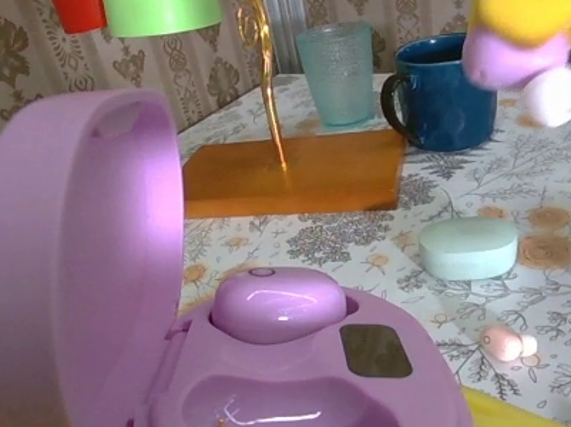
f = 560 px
To shove the mint case located at column 470, row 246 toward the middle of the image, which side of it do you press on, left or right? Answer: right
Is the claim 'the mint case located at column 470, row 246 is not on the right side of the photo' correct? Answer: no
